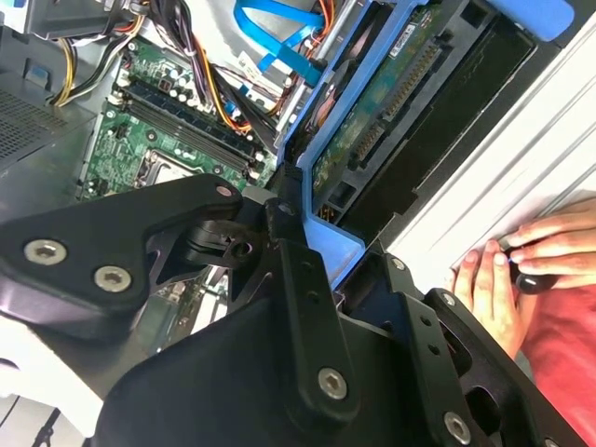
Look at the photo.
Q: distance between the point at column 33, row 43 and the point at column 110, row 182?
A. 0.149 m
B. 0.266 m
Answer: A.
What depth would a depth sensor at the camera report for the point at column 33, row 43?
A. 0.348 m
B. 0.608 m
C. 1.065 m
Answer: A.
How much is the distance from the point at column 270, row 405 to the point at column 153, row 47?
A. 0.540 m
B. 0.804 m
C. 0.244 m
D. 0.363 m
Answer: D.
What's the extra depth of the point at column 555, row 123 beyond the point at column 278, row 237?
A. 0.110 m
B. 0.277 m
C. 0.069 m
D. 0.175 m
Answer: B.
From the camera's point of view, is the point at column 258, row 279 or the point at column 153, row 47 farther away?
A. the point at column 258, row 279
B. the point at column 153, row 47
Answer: B.
